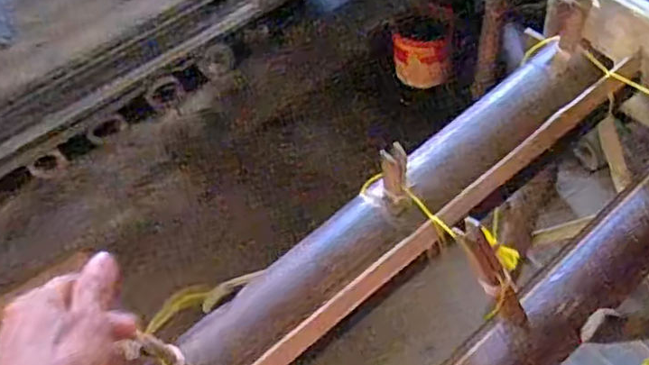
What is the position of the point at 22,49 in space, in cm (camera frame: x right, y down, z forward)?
(-54.3, -24.2, 129.0)

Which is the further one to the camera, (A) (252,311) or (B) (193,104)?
(B) (193,104)

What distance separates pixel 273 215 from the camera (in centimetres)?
164.8

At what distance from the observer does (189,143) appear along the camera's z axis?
1530 millimetres

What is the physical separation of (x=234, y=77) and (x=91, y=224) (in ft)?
1.41

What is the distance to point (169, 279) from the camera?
1.54 metres

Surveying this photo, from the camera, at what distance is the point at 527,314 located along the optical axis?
0.41 meters

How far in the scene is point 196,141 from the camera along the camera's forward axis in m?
1.54

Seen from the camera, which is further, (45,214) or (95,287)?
(45,214)

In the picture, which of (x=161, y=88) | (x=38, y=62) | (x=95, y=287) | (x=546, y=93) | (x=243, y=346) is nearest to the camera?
(x=95, y=287)

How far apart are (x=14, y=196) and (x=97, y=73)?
278 mm

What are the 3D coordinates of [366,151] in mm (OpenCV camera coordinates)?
(102, -75, 1649)

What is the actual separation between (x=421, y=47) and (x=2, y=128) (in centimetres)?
87.1

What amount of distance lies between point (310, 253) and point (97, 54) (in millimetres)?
1030

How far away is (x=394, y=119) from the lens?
5.352 ft

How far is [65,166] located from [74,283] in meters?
1.04

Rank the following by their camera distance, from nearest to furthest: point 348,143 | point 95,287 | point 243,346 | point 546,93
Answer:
point 95,287 < point 243,346 < point 546,93 < point 348,143

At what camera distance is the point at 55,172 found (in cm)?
138.0

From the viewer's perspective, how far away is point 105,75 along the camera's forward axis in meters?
1.40

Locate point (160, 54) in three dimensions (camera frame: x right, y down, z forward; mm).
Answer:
(-335, -265, 1440)

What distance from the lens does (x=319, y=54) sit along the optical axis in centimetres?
157.3

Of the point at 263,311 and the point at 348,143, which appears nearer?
the point at 263,311

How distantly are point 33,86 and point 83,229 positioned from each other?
30.1 cm
